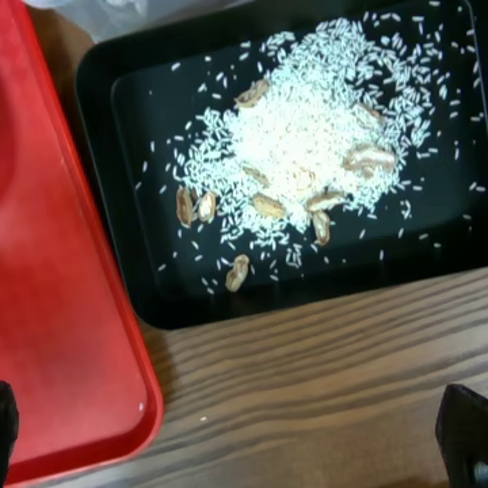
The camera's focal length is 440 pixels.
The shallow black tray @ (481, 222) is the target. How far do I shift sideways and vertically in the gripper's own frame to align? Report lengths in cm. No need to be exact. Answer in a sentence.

In gripper coordinates, pointing the fingers straight at the shallow black tray @ (481, 222) calls for a shift of 18 centimeters to the right and 4 centimeters down.

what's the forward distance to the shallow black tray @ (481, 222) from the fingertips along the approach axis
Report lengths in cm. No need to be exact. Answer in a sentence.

Along the tool axis, the shallow black tray sits beyond the tool tip by 21 centimeters.

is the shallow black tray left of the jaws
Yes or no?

No.

